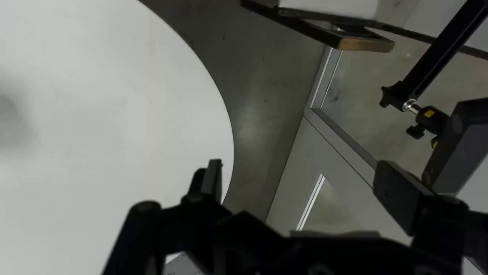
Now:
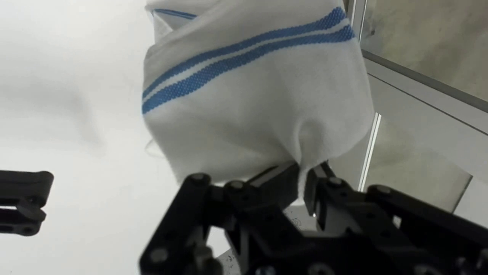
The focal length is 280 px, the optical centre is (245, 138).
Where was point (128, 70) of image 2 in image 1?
[55, 75]
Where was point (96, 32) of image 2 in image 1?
[28, 29]
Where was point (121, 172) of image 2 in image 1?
[22, 174]
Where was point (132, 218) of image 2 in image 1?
[23, 225]
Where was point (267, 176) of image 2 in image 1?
moved
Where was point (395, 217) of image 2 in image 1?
on the gripper
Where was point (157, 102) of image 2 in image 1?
out of view
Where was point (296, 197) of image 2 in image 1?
on the gripper
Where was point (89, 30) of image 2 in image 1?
[21, 25]
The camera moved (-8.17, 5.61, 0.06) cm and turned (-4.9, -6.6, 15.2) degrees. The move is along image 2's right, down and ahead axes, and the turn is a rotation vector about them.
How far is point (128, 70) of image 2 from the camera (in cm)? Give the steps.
Match in image 1: (55, 75)
Lens distortion: small
Corrected for the turn = (55, 75) rotated by (4.9, 6.6, -15.2) degrees = (84, 101)
Disparity in x = 84 - 128 = -44 px
Pixels from centre = 84 - 245 = -161 px
Depth = (focal length * move right - pixels from centre * move ahead) / disparity = (280 * (-8.17) - (-161) * 0.06) / (-44) = (-2287.6 - (-9.66)) / (-44) = -2277.94 / (-44) = 51.8 cm
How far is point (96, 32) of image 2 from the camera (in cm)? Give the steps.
Match in image 1: (28, 29)
Lens distortion: small
Corrected for the turn = (28, 29) rotated by (4.9, 6.6, -15.2) degrees = (48, 65)
Disparity in x = 48 - 96 = -48 px
Pixels from centre = 48 - 245 = -197 px
Depth = (focal length * move right - pixels from centre * move ahead) / disparity = (280 * (-8.17) - (-197) * 0.06) / (-48) = (-2287.6 - (-11.82)) / (-48) = -2275.78 / (-48) = 47.4 cm
